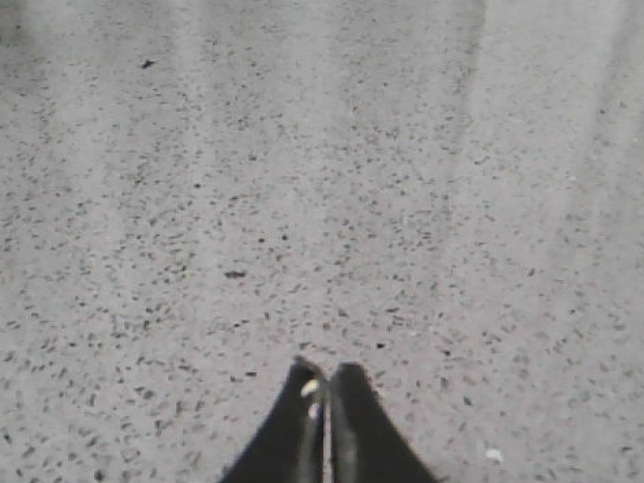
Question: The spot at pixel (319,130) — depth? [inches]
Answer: About 10.4 inches.

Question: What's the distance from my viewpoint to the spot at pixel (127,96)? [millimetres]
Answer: About 276 millimetres.

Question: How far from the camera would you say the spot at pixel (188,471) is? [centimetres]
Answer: About 14.9 centimetres.

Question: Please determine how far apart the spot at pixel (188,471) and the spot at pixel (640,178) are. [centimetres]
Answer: About 19.5 centimetres.

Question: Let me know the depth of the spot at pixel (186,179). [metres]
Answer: About 0.233 metres.

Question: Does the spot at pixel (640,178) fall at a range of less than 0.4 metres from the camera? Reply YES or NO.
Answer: YES.

